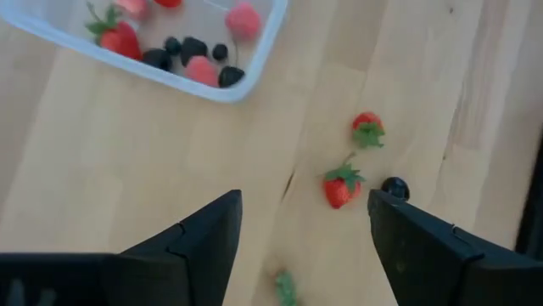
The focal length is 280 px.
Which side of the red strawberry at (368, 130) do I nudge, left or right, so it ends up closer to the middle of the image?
right

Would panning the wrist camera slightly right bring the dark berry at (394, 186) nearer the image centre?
yes

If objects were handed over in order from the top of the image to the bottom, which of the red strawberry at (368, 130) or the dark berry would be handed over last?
the dark berry

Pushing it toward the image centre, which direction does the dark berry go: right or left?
left

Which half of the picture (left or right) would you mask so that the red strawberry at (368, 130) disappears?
right

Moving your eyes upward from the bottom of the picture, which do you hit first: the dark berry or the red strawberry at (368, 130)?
the dark berry

